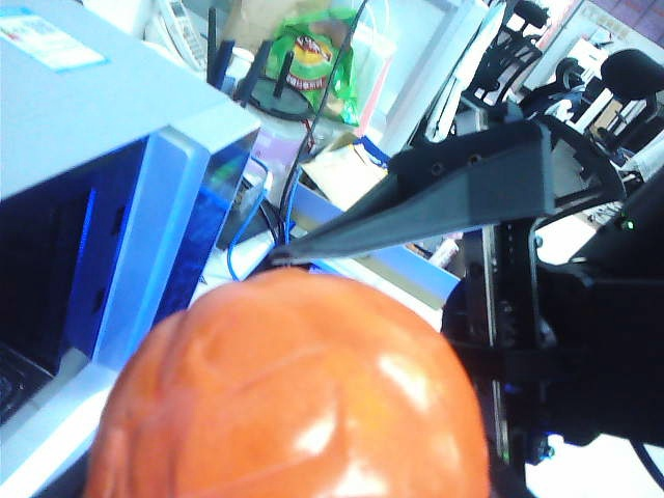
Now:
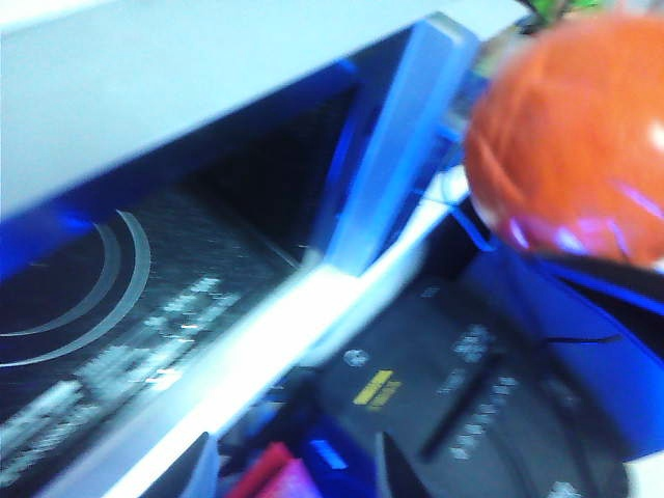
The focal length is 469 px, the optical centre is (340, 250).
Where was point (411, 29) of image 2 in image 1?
[146, 139]
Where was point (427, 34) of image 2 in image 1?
[162, 145]
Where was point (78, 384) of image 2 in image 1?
out of view
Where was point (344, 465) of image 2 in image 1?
out of view
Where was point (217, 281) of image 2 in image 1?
out of view
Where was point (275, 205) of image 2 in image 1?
[19, 310]
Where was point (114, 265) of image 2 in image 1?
out of view
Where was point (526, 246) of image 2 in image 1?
moved
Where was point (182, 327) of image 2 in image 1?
out of view
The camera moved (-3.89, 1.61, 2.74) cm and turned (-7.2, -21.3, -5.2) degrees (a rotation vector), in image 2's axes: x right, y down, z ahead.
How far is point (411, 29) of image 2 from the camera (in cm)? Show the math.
Match in image 1: (146, 139)
Lens distortion: small
With the camera's turn undone = (146, 139) rotated by (7.2, 21.3, 5.2) degrees = (340, 76)
Parallax in x = 340 - 411 = -71 px
Pixels from centre = 340 - 340 = 0 px
Depth = (focal length × move right - pixels from centre × move ahead) / parallax = (469 × (-3.89) - 0 × 2.74) / (-71) = (-1824.41 - 0) / (-71) = -1824.41 / (-71) = 25.7 cm
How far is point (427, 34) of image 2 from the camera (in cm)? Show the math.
Match in image 1: (162, 145)
Lens distortion: small
With the camera's turn undone = (162, 145) rotated by (7.2, 21.3, 5.2) degrees = (354, 82)
Parallax in x = 354 - 427 = -73 px
Pixels from centre = 354 - 340 = 14 px
Depth = (focal length × move right - pixels from centre × move ahead) / parallax = (469 × (-3.89) - 14 × 2.74) / (-73) = (-1824.41 - 38.36) / (-73) = -1862.77 / (-73) = 25.5 cm
